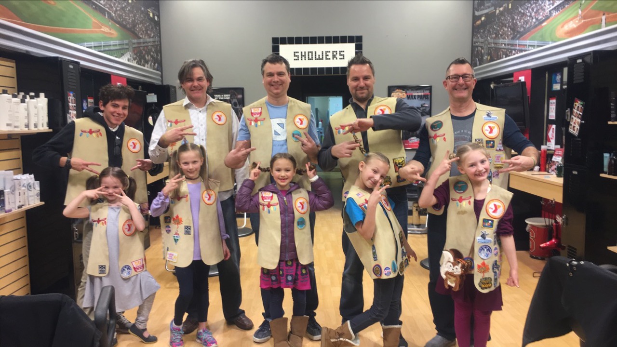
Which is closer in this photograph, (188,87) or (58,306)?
(58,306)

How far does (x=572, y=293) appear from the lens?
4.69 ft

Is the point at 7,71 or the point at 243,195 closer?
the point at 243,195

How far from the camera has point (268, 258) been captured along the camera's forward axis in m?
2.41

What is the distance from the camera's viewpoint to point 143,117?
579 centimetres

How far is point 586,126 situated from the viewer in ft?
11.7

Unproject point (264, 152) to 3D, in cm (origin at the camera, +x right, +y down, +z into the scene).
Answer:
(-27, -13, 252)

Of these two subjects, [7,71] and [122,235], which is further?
[7,71]

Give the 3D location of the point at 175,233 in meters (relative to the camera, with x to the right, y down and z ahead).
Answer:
(-0.82, 0.37, 2.52)

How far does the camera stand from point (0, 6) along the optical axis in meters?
3.21

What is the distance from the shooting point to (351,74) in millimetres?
2367

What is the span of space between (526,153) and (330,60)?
16.5 ft

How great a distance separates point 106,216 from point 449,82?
224 centimetres

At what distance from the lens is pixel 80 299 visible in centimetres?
282

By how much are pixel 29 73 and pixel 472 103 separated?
327 cm

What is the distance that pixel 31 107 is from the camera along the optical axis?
2.86 m

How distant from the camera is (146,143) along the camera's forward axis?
3660mm

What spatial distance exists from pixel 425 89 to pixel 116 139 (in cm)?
532

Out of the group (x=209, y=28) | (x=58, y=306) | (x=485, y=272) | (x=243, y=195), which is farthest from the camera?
(x=209, y=28)

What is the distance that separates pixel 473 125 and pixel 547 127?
366 cm

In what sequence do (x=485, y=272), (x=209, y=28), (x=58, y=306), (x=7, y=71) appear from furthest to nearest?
(x=209, y=28)
(x=7, y=71)
(x=485, y=272)
(x=58, y=306)

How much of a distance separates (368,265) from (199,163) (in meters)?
1.19

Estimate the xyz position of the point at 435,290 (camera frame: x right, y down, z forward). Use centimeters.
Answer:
(74, 68, 236)
